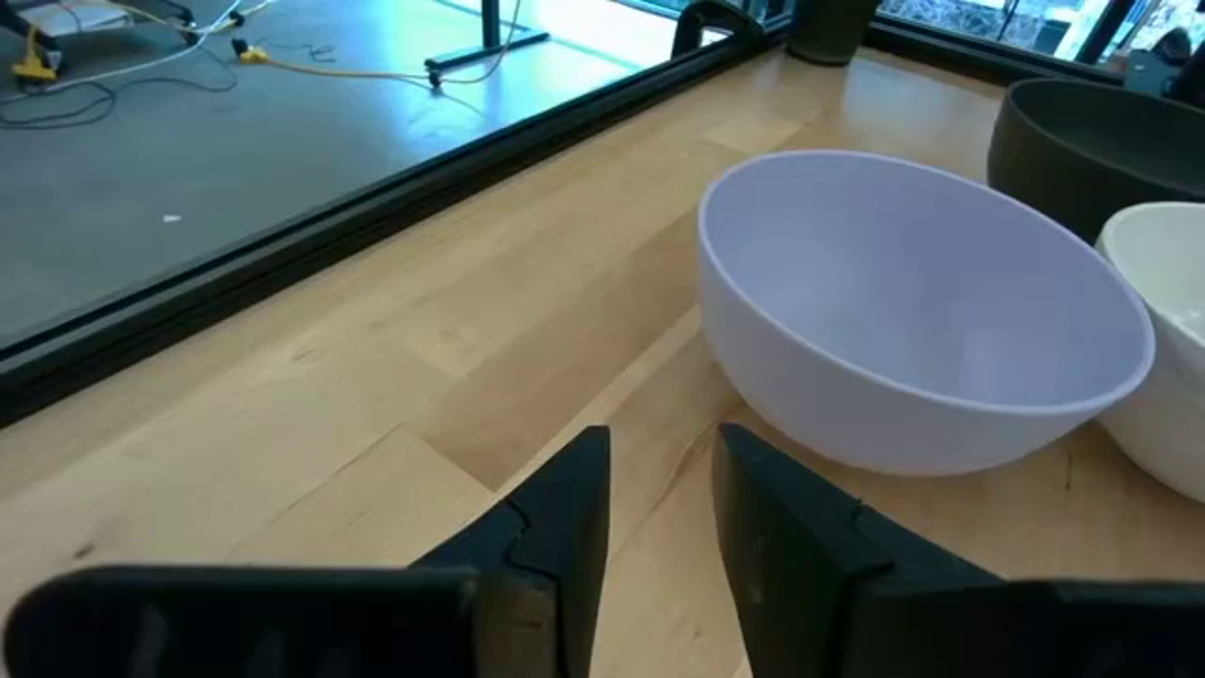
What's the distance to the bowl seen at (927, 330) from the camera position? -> 10.8 in
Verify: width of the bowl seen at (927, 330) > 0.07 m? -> yes
